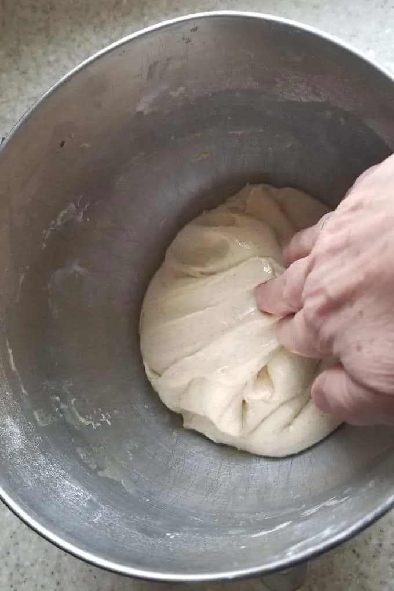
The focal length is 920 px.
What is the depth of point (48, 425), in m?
0.546
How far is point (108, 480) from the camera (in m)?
0.546
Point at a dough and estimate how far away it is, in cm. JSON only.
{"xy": [232, 329], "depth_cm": 58.2}
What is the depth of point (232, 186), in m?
0.616
